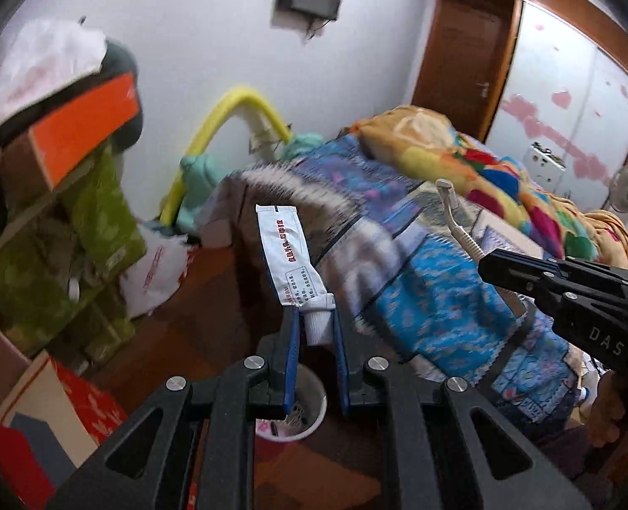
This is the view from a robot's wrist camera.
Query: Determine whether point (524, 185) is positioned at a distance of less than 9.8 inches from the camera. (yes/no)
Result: No.
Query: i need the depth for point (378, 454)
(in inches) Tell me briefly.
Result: From the viewpoint of this photo, point (378, 454) is 20.9 inches away.
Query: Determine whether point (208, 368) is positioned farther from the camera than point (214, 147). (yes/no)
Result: No.
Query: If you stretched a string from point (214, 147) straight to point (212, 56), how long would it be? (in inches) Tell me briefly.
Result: The direct distance between point (214, 147) and point (212, 56) works out to 16.4 inches.
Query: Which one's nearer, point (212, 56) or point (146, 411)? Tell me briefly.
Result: Point (212, 56) and point (146, 411) differ in depth, and the closer of them is point (146, 411).
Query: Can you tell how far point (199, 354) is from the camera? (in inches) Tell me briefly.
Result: Point (199, 354) lies at roughly 26.6 inches from the camera.
